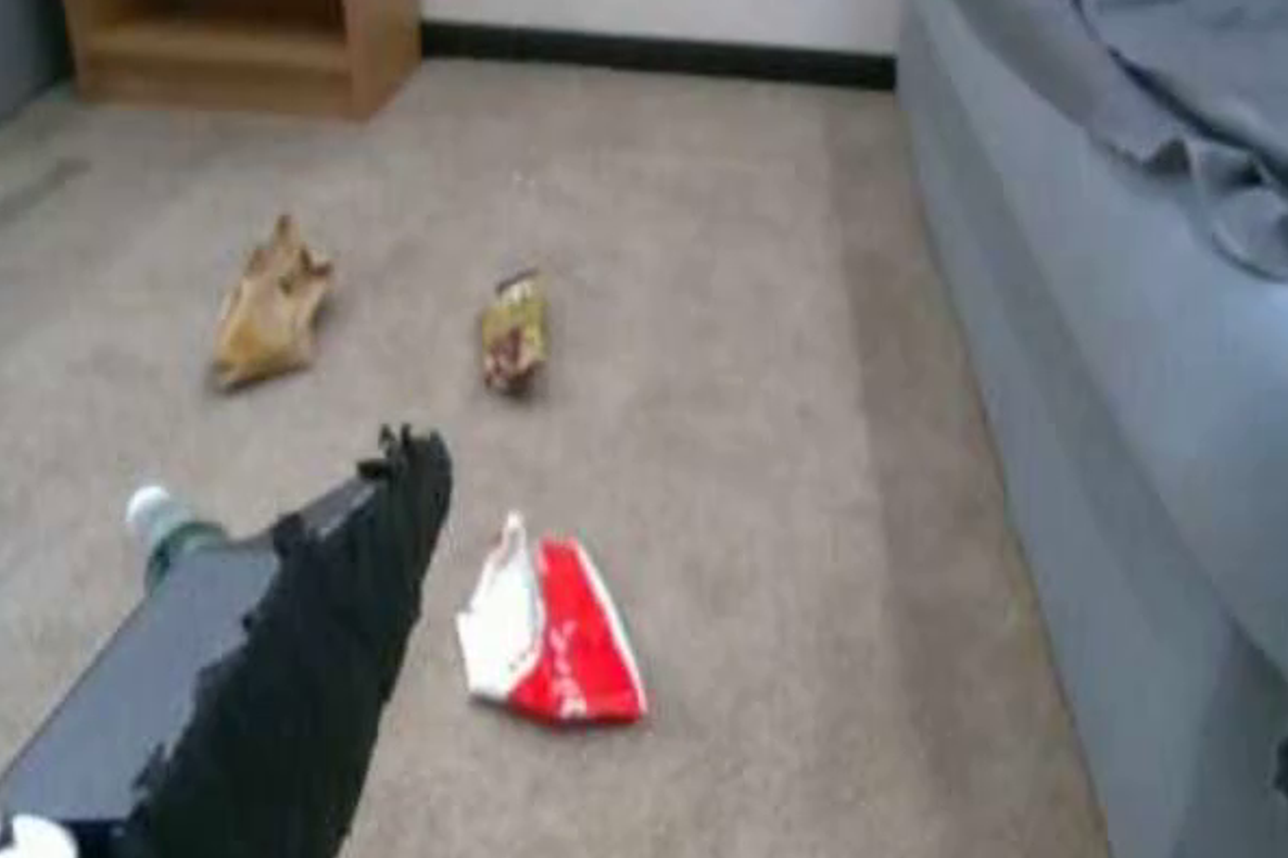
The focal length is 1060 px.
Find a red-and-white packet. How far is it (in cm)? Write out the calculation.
Location: (546, 641)
Edge pixels: (472, 593), (639, 671)
Span in pixels = sqrt((639 - 472)^2 + (671 - 593)^2) = 184 px
True span: about 12.9 cm
Distance = focal length * true span / span in pixels = 1060 * 12.9 / 184 = 74.3 cm
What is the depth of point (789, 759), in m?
0.68
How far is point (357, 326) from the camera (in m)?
1.07
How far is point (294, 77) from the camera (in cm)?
152.2
